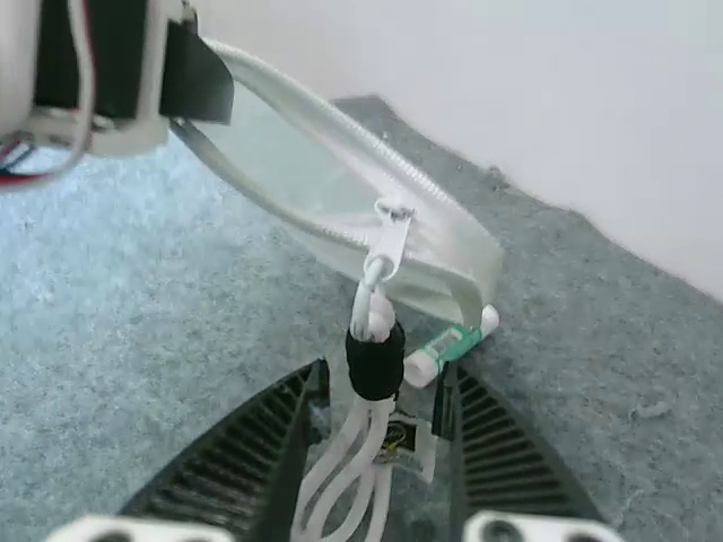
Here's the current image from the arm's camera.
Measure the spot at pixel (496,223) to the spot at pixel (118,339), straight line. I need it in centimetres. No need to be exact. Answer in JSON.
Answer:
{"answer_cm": 31}
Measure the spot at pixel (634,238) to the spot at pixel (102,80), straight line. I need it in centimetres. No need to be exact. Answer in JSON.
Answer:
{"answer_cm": 41}
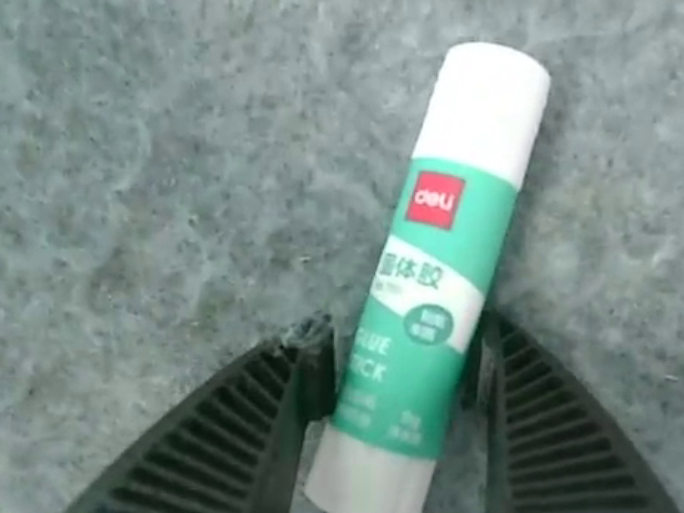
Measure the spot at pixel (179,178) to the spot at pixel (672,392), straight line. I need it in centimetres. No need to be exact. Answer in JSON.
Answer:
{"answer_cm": 11}
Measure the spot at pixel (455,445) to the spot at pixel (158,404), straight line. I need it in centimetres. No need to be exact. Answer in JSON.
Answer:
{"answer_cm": 7}
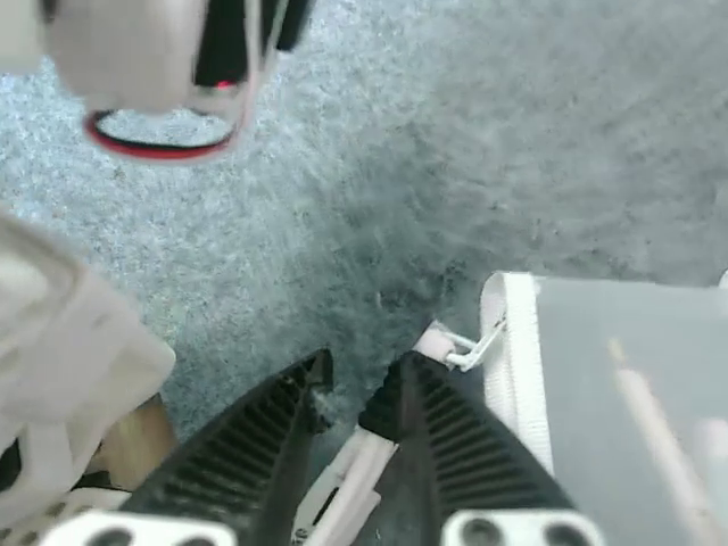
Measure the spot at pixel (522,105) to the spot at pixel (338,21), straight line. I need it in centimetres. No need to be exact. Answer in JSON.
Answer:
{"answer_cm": 11}
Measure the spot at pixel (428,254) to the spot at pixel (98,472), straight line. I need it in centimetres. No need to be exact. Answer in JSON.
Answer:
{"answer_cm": 15}
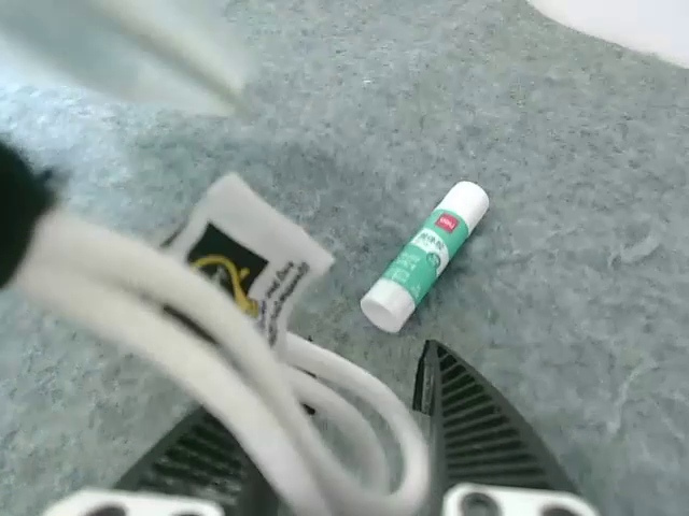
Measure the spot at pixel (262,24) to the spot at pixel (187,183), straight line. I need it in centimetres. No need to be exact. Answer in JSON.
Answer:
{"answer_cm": 16}
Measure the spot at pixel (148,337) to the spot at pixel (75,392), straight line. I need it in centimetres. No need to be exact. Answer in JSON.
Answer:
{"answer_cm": 14}
